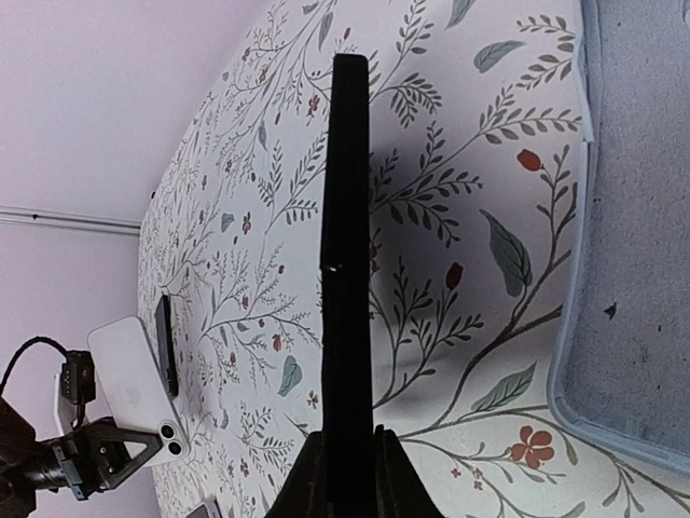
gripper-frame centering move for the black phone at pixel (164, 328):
9.9 inches left, 7.8 inches down
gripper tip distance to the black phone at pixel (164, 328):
17.7 inches
